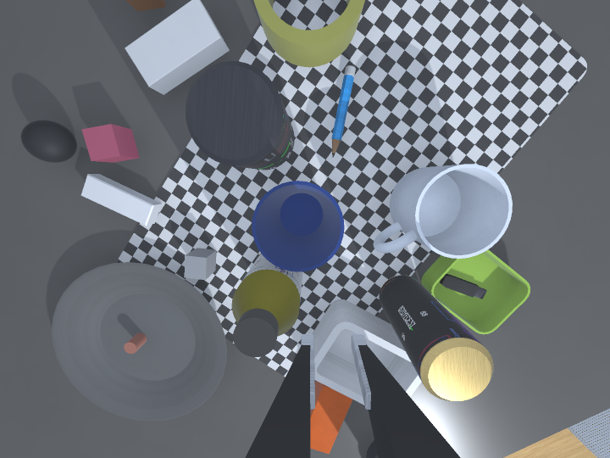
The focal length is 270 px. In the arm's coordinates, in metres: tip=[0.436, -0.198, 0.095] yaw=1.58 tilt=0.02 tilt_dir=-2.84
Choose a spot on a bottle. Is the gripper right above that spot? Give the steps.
Bottle: at (265, 307)
Spot straight below the gripper: (320, 244)
Gap right in the image ≈ -0.044 m
Gap up in the image ≈ -0.016 m
Image right, in the arm's axes = (cos(yaw), sin(yaw)) = (cos(1.58), sin(1.58)) = (-0.009, 1.000)
Image up, in the arm's axes = (-sin(yaw), cos(yaw)) = (-1.000, -0.009)
Move = gap right · image right + gap up · image up = -0.044 · (-0.009, 1.000) + (-0.016) · (-1.000, -0.009) = (0.016, -0.044) m
New position = tip + move = (0.436, -0.198) + (0.016, -0.044) = (0.452, -0.242) m
Length of the move = √(0.016² + (-0.044)²) = 0.047 m
Lined up (within 0.02 m)? 0.047 ≥ 0.02, so no
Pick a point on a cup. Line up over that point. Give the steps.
Cup: at (297, 226)
Spot straight below the gripper: (320, 244)
Gap right in the image ≈ -0.026 m
Gap up in the image ≈ 0.023 m
Image right, in the arm's axes = (cos(yaw), sin(yaw)) = (cos(1.58), sin(1.58)) = (-0.009, 1.000)
Image up, in the arm's axes = (-sin(yaw), cos(yaw)) = (-1.000, -0.009)
Move = gap right · image right + gap up · image up = -0.026 · (-0.009, 1.000) + 0.023 · (-1.000, -0.009) = (-0.023, -0.026) m
New position = tip + move = (0.436, -0.198) + (-0.023, -0.026) = (0.413, -0.224) m
Length of the move = √((-0.023)² + (-0.026)²) = 0.035 m
Lined up before moving (within 0.02 m)? 0.035 ≥ 0.02, so no
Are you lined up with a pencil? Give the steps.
Pencil: at (342, 107)
Spot straight below the gripper: (320, 244)
Gap right in the image ≈ 0.024 m
Gap up in the image ≈ 0.148 m
Image right, in the arm's axes = (cos(yaw), sin(yaw)) = (cos(1.58), sin(1.58)) = (-0.009, 1.000)
Image up, in the arm's axes = (-sin(yaw), cos(yaw)) = (-1.000, -0.009)
Move = gap right · image right + gap up · image up = 0.024 · (-0.009, 1.000) + 0.148 · (-1.000, -0.009) = (-0.148, 0.023) m
New position = tip + move = (0.436, -0.198) + (-0.148, 0.023) = (0.288, -0.175) m
Length of the move = √((-0.148)² + 0.023²) = 0.150 m
Lined up (within 0.02 m)? 0.150 ≥ 0.02, so no
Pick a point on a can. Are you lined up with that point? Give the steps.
Can: at (435, 341)
Spot straight below the gripper: (320, 244)
Gap right in the image ≈ 0.082 m
Gap up in the image ≈ -0.042 m
Image right, in the arm's axes = (cos(yaw), sin(yaw)) = (cos(1.58), sin(1.58)) = (-0.009, 1.000)
Image up, in the arm's axes = (-sin(yaw), cos(yaw)) = (-1.000, -0.009)
Move = gap right · image right + gap up · image up = 0.082 · (-0.009, 1.000) + (-0.042) · (-1.000, -0.009) = (0.041, 0.082) m
New position = tip + move = (0.436, -0.198) + (0.041, 0.082) = (0.477, -0.116) m
Length of the move = √(0.041² + 0.082²) = 0.092 m
Lined up (within 0.02 m)? 0.092 ≥ 0.02, so no
